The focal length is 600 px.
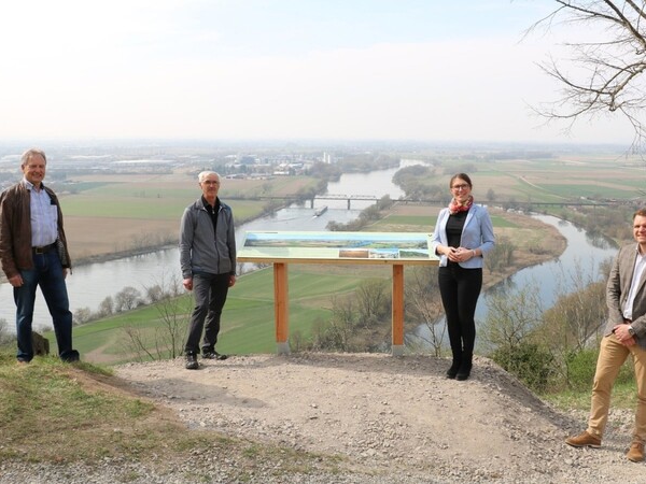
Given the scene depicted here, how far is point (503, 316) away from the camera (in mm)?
17192

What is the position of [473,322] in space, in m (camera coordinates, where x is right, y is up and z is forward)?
(1.55, -0.83, 6.08)

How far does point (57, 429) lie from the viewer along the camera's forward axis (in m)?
4.55

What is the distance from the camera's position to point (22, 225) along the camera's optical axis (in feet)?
19.0

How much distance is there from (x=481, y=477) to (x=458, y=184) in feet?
8.79

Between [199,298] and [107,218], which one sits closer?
[199,298]

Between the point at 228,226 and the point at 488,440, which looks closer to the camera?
the point at 488,440

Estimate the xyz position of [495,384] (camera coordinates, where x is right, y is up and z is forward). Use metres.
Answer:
(1.85, -1.52, 6.30)

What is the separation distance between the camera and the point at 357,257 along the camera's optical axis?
6793 millimetres

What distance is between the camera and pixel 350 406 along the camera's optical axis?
5584 mm

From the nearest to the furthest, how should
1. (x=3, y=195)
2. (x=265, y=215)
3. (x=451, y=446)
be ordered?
(x=451, y=446), (x=3, y=195), (x=265, y=215)

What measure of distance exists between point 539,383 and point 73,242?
1323 inches

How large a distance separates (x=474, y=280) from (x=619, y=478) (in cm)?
212

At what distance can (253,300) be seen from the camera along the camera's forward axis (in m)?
27.0

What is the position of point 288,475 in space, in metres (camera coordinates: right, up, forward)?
(-0.24, -1.60, 4.12)

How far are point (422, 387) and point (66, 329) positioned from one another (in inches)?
144

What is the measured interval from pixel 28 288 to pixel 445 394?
4.16m

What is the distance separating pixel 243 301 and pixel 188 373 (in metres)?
20.1

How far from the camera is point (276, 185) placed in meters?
57.2

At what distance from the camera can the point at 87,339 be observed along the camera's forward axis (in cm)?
2420

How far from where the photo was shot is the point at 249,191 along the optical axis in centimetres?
5154

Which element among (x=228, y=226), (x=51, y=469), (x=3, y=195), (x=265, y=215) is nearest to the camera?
(x=51, y=469)

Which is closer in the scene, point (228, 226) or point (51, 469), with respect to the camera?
point (51, 469)
